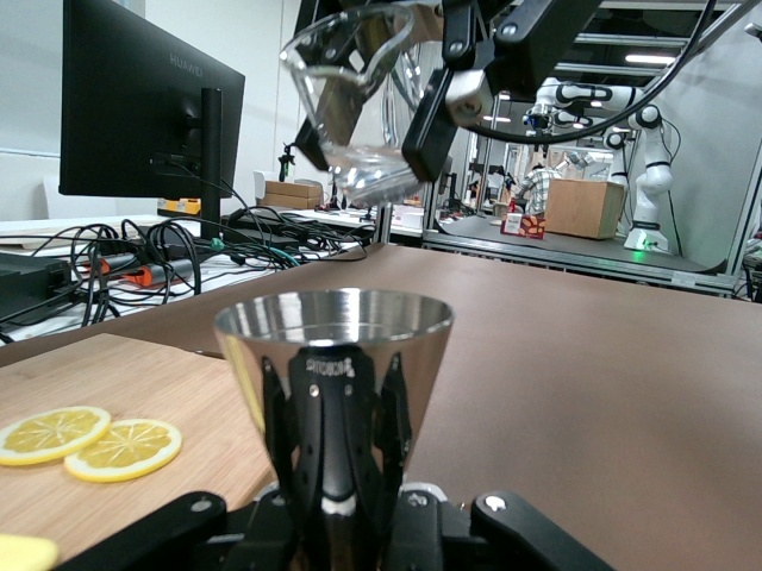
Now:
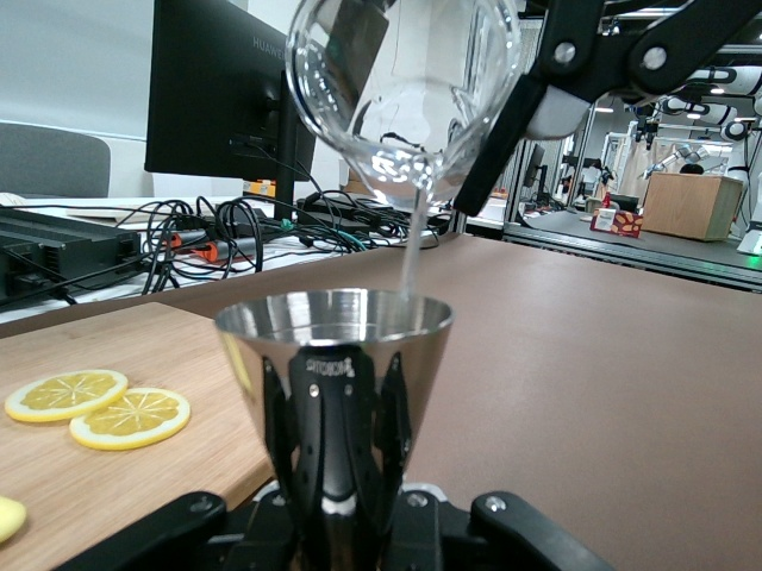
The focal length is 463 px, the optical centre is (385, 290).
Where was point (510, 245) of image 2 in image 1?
[431, 252]
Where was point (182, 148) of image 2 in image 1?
[101, 169]
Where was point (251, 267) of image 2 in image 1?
[190, 289]
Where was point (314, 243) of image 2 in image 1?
[246, 261]
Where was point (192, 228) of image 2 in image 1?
[118, 253]
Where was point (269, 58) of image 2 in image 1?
[188, 76]
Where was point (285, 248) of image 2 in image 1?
[217, 267]
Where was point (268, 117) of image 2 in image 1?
[189, 135]
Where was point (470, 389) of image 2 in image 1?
hidden
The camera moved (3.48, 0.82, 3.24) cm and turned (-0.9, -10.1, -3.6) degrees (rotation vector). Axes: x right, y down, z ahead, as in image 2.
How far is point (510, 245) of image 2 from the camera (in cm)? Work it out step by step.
Match in image 1: (431, 252)
Lens distortion: small
Without the rotation = (431, 252) rotated by (0.9, 10.1, 3.6) degrees = (519, 249)
Shift in x = 519 - 510 = 9 px, too small to triangulate
Depth ~ 128.2 cm
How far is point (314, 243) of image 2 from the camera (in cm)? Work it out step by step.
Match in image 1: (246, 261)
Lens distortion: small
Without the rotation = (246, 261) rotated by (0.9, 10.1, 3.6) degrees = (333, 249)
Shift in x = 333 - 314 = 19 px
Pixels from centre = 333 - 385 = -52 px
Depth = (focal length * move right - pixels from centre * move ahead) / shift = (463 * 3.48 - (-52) * 3.24) / 19 = (1611.24 - (-168.48)) / 19 = 1779.72 / 19 = 93.7 cm
